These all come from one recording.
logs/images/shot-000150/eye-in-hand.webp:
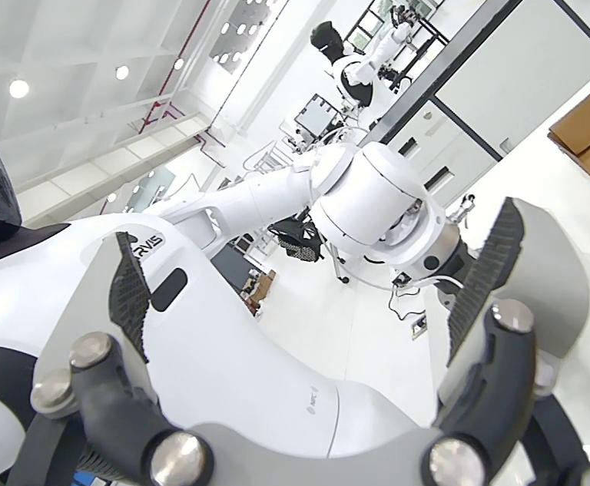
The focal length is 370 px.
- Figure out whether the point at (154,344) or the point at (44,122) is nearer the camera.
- the point at (154,344)
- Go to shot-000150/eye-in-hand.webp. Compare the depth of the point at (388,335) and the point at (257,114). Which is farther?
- the point at (257,114)
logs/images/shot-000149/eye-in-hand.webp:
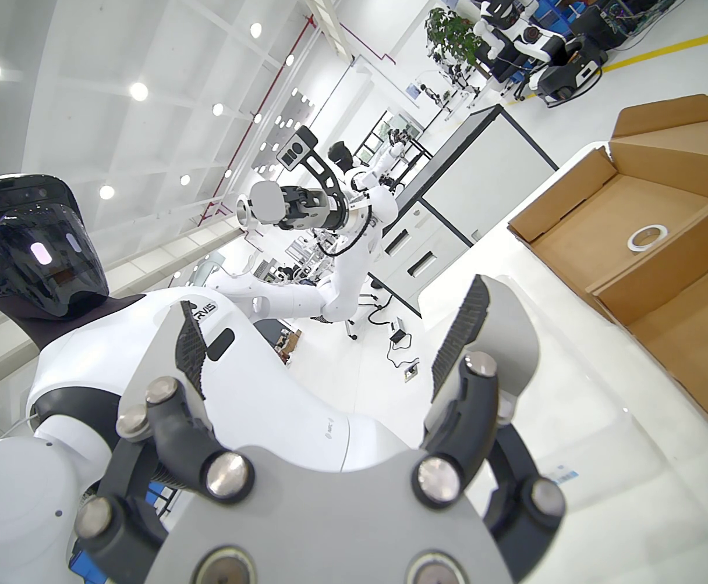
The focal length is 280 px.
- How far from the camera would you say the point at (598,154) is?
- 0.53 meters
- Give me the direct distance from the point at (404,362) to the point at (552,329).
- 1.79 meters
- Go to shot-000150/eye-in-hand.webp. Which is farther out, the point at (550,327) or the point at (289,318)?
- the point at (289,318)
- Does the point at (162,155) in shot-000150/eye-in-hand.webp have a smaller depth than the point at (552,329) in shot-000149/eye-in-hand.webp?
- no
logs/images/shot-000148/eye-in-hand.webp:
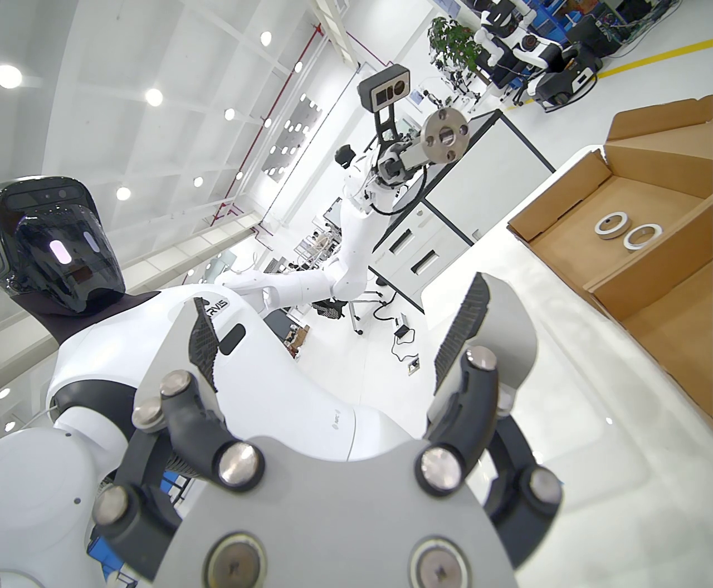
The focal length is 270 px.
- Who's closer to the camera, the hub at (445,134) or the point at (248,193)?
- the hub at (445,134)
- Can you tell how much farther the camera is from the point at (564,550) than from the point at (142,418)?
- 0.16 meters
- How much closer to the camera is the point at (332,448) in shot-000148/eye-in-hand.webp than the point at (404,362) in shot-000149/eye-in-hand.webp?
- 1.75 meters
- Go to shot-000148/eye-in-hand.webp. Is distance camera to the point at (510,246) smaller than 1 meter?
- yes
